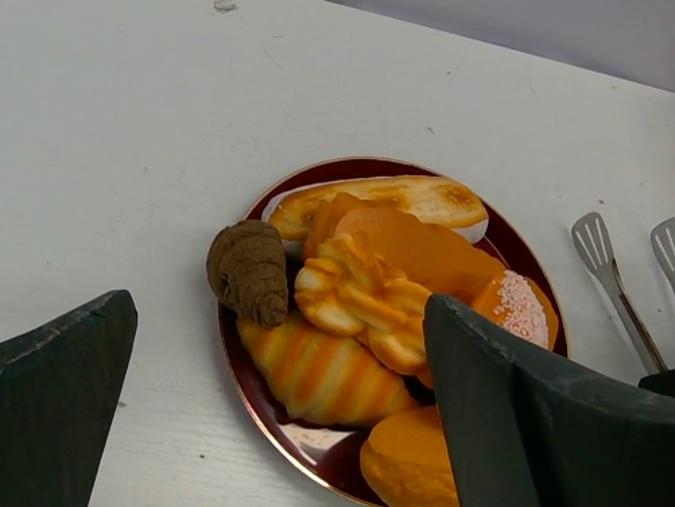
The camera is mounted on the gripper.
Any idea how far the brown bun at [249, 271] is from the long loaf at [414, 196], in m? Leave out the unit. 0.181
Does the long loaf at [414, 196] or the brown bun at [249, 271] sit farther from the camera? long loaf
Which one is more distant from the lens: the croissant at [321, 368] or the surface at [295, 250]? surface at [295, 250]
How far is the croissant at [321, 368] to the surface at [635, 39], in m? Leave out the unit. 0.613
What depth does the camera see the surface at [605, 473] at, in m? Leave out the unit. 0.068
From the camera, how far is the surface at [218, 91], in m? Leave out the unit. 0.517
